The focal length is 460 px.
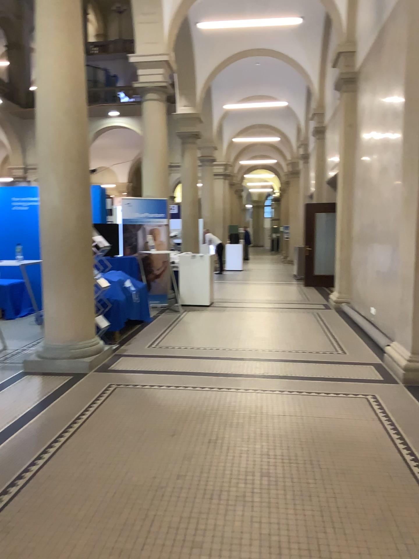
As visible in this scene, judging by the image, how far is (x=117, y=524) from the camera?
7.45 ft

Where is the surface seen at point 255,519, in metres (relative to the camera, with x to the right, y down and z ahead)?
(0.23, 1.23, 2.31)

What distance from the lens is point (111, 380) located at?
443 centimetres

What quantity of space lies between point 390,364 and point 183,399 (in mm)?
2238

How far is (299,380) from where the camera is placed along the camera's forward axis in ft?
14.5

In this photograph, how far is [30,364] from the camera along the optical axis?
4.77m

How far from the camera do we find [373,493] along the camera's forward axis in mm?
2504

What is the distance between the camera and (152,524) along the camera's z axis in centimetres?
227

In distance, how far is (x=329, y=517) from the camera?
2.31 m

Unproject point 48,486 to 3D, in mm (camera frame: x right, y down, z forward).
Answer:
(-900, 1196, 2596)

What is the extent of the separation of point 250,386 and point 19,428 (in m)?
1.97

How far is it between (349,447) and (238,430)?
764 mm

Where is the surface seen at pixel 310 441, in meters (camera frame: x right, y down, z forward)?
(0.68, 1.13, 3.13)

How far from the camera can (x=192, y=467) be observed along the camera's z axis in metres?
2.80

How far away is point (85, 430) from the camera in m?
3.32
